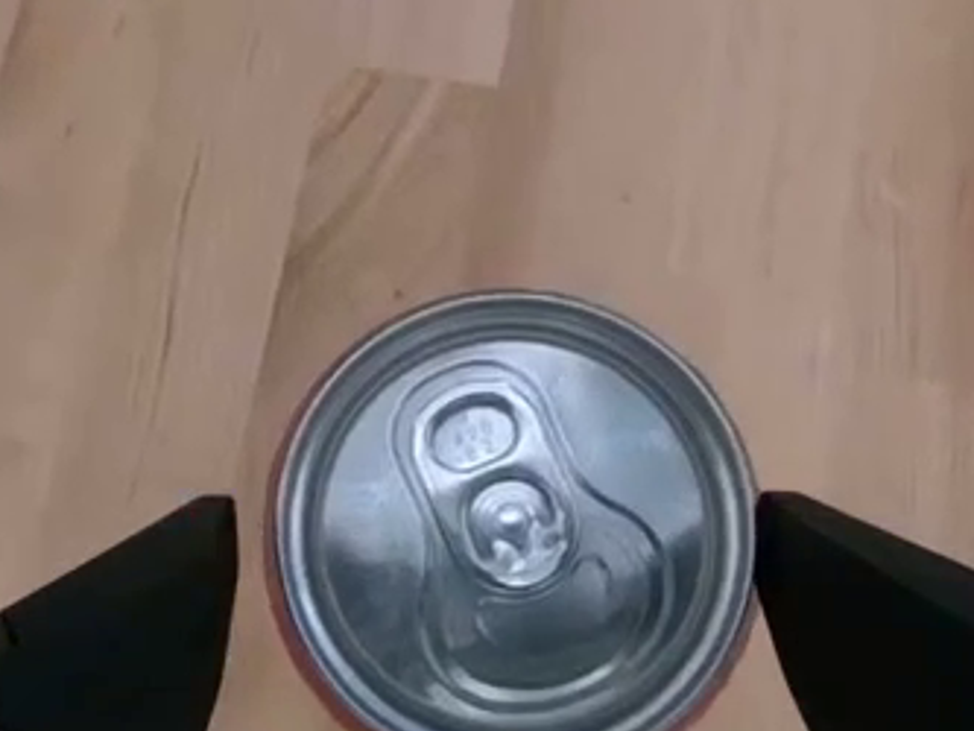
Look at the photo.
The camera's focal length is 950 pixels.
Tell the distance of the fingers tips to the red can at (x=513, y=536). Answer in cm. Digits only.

0.6

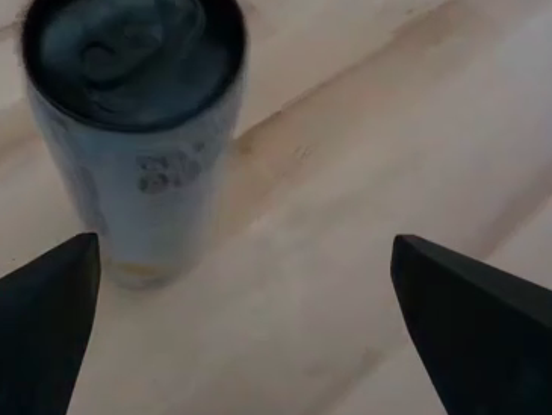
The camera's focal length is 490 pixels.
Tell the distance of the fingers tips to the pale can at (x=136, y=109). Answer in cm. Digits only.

4.4

